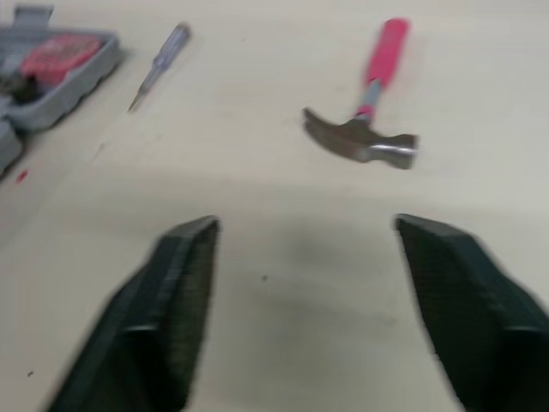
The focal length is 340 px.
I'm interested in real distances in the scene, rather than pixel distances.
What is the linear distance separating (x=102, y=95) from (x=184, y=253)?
0.238m

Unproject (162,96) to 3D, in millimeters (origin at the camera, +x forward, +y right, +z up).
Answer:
(253, -86, 82)

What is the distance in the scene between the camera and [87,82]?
0.255m

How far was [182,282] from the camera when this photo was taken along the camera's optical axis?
6.6 centimetres

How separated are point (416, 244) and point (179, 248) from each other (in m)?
0.060

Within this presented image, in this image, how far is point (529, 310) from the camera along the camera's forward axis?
6.1 cm

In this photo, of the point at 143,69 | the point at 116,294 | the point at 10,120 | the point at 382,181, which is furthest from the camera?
the point at 143,69

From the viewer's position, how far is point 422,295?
8.4 centimetres

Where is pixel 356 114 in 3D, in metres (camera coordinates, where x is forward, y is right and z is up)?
(0.217, 0.052, 0.059)

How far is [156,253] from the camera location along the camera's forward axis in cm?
7.3

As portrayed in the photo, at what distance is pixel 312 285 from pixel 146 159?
0.457ft

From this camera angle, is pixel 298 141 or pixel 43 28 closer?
pixel 298 141

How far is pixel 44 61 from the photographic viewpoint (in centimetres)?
26.3

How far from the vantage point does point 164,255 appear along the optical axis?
0.071 meters

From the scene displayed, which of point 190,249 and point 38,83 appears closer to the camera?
point 190,249

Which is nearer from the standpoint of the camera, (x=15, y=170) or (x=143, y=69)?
(x=15, y=170)

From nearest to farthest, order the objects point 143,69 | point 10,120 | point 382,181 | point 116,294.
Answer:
1. point 116,294
2. point 382,181
3. point 10,120
4. point 143,69

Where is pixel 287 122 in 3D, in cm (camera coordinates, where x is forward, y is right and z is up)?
(22.4, 0.8, 5.5)

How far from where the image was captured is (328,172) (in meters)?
0.193

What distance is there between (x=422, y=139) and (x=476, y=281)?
0.529 feet

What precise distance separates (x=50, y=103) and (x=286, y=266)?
20.9cm

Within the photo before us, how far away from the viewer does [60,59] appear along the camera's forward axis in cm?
26.4

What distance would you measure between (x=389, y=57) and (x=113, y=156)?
0.207 meters
